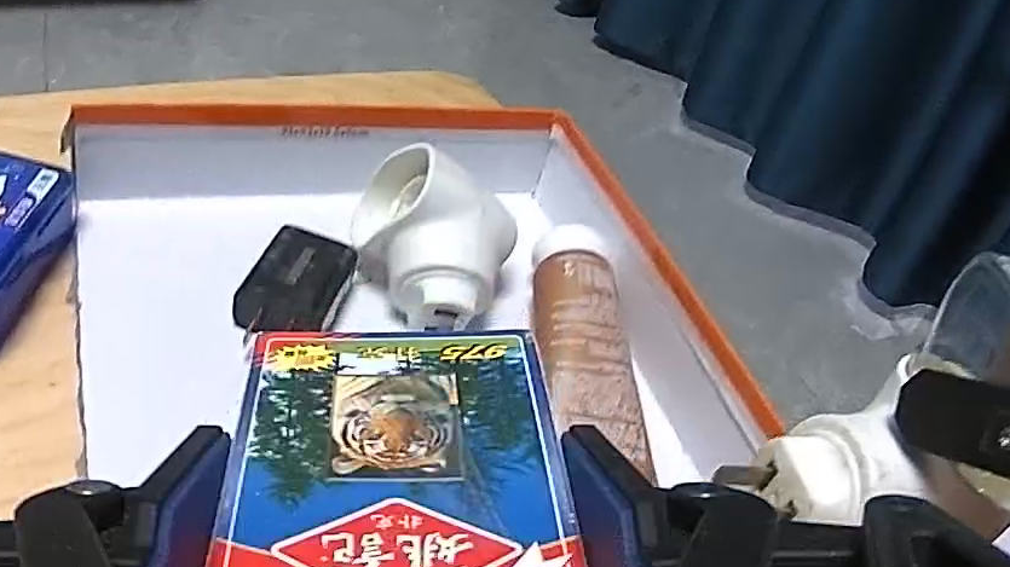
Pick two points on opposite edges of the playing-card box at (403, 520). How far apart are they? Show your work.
Physical span ≈ 4.9 cm
Edges: (220, 522), (576, 520)
Apparent span = √((576 - 220)² + (522 - 520)²) = 356 px
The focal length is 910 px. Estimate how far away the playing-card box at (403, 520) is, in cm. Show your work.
Depth = focal length × physical span / apparent span = 910 × 4.9 / 356 = 12.5 cm
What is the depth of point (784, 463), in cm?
19.5
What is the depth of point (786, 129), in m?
1.231
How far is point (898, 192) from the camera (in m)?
1.151
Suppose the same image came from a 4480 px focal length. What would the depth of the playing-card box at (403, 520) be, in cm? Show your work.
Depth = focal length × physical span / apparent span = 4480 × 4.9 / 356 = 61.7 cm
